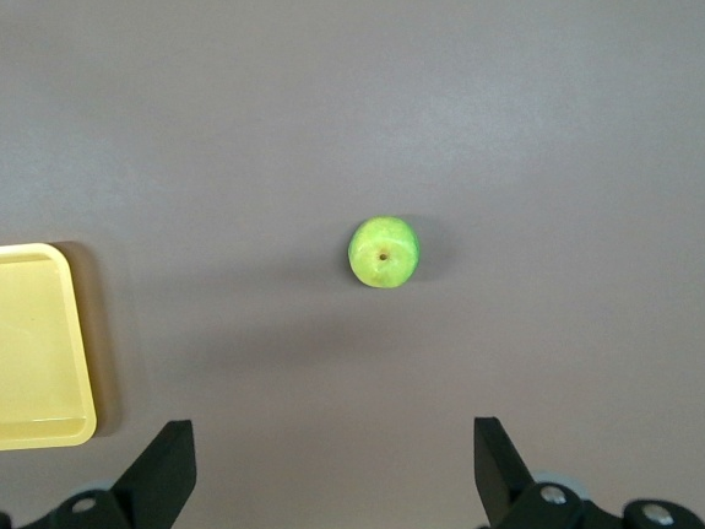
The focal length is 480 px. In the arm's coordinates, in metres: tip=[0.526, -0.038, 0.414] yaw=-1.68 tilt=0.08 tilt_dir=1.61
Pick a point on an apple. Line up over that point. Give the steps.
Apple: pixel (385, 250)
Spot straight below the gripper: (379, 268)
Error right in the image ≈ 0.007 m
Error up in the image ≈ 0.019 m
Image right, in the arm's axes = (cos(yaw), sin(yaw)) = (cos(-1.68), sin(-1.68)) = (-0.109, -0.994)
Image up, in the arm's axes = (-sin(yaw), cos(yaw)) = (0.994, -0.109)
Move = error right × image right + error up × image up = 0.007 × (-0.109, -0.994) + 0.019 × (0.994, -0.109) = (0.018, -0.009) m
Target = tip + move = (0.526, -0.038) + (0.018, -0.009) = (0.544, -0.047) m
Distance to move = √(0.018² + (-0.009)²) = 0.02012 m
Lined up before moving (within 0.02 m)? 0.02012 ≥ 0.02, so no
